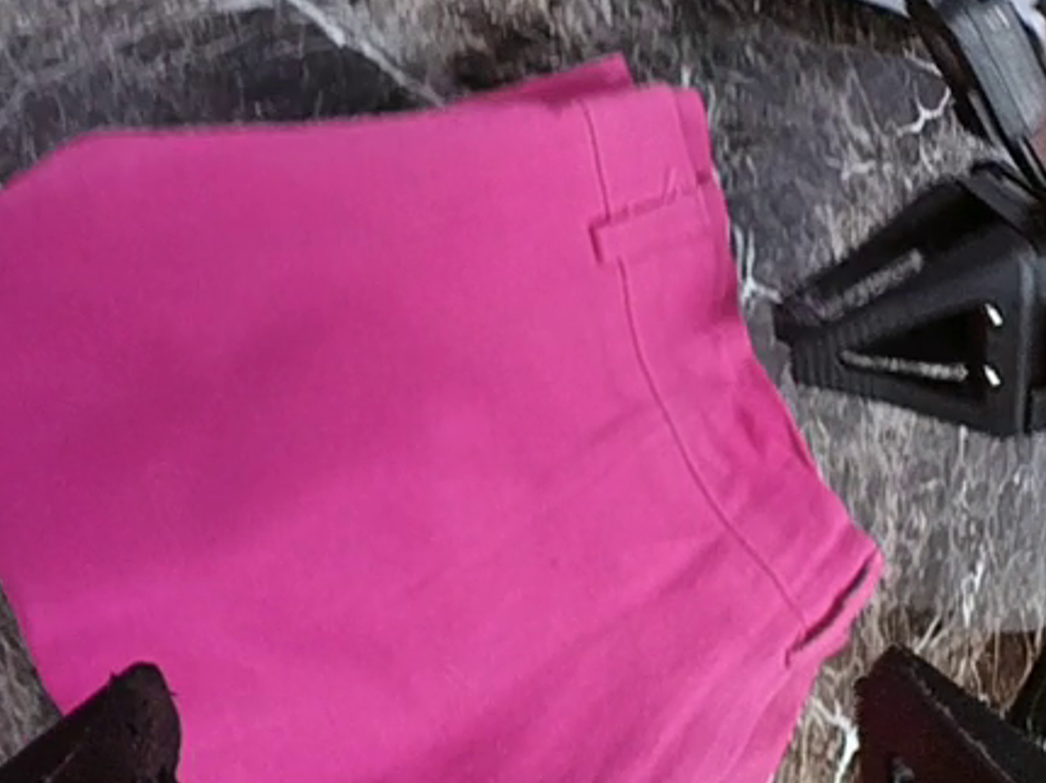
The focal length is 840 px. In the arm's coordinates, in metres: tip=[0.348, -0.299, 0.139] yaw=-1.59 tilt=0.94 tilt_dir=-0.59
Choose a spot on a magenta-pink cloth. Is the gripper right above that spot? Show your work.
Magenta-pink cloth: pixel (380, 426)
Where the gripper would land: (258, 636)
Error right in the picture ≈ 0.027 m
Error up in the picture ≈ 0.050 m
Picture right, in the arm's axes = (cos(yaw), sin(yaw)) = (cos(-1.59), sin(-1.59)) = (-0.019, -1.000)
Picture up, in the arm's axes = (-sin(yaw), cos(yaw)) = (1.000, -0.019)
Move = error right · picture right + error up · picture up = 0.027 · (-0.019, -1.000) + 0.050 · (1.000, -0.019) = (0.049, -0.028) m
New position = tip + move = (0.348, -0.299) + (0.049, -0.028) = (0.397, -0.327) m
Distance to move = √(0.049² + (-0.028)²) = 0.056 m
Lined up (within 0.02 m)? 0.056 ≥ 0.02, so no
